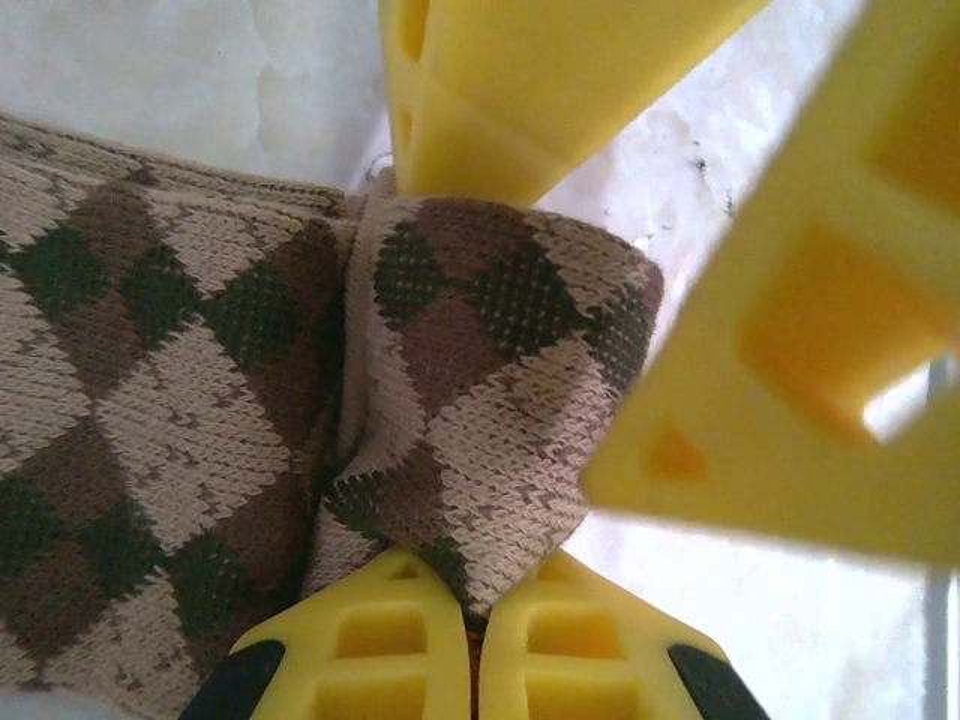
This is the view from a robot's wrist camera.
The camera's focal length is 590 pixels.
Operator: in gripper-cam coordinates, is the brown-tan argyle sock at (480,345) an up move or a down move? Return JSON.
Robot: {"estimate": "up"}
